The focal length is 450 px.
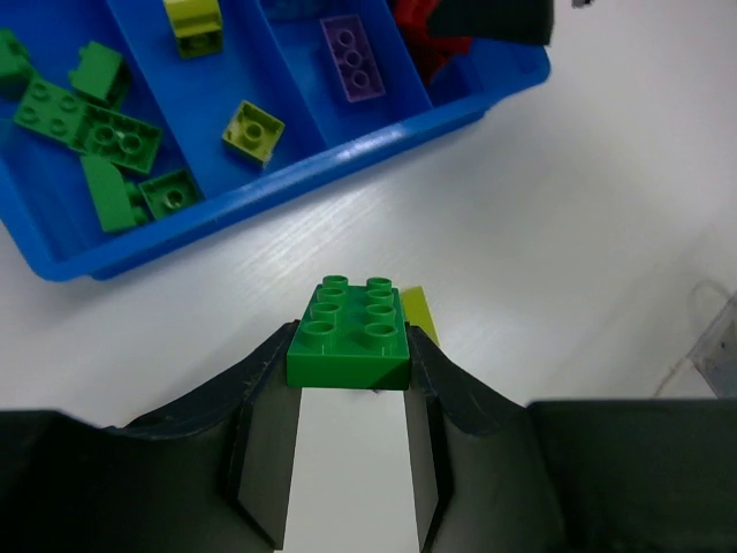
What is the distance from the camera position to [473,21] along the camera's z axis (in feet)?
0.888

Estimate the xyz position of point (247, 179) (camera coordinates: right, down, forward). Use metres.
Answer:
(-0.091, -0.070, 0.325)

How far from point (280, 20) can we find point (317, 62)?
0.130 ft

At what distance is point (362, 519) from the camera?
1.123ft

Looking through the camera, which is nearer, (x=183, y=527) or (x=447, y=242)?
(x=183, y=527)

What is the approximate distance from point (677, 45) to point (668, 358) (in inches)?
13.14

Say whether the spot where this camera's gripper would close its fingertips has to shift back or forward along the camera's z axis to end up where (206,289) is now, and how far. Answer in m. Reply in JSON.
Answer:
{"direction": "forward", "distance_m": 0.169}

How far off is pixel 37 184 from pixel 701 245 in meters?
0.581

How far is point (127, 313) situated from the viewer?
30.1 cm

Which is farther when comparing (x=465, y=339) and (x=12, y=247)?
(x=465, y=339)

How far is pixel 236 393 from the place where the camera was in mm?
88

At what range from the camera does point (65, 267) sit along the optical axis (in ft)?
0.721

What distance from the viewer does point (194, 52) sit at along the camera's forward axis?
0.316 metres

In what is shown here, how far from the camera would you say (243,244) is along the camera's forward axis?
327 mm

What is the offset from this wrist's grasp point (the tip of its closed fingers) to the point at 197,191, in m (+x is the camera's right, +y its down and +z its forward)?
(-0.106, -0.073, 0.140)

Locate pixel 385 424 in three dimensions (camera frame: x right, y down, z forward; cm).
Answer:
(1.0, 11.5, 35.2)

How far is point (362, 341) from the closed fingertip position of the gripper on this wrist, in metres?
0.030

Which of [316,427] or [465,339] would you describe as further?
[465,339]

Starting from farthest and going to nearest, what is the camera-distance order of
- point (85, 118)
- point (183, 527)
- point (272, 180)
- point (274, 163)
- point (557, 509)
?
point (274, 163)
point (85, 118)
point (272, 180)
point (183, 527)
point (557, 509)

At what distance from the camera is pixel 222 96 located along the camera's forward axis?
32.3 centimetres

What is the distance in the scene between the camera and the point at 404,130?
27.9 centimetres

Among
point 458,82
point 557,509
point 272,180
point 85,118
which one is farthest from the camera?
point 458,82

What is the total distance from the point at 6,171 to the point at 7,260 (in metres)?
0.092

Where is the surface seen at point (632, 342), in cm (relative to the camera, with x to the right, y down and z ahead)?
(25.2, 6.4, 43.4)

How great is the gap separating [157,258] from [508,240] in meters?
0.283

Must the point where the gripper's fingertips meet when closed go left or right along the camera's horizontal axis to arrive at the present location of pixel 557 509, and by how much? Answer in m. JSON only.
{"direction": "right", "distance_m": 0.021}

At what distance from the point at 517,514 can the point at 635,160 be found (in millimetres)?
498
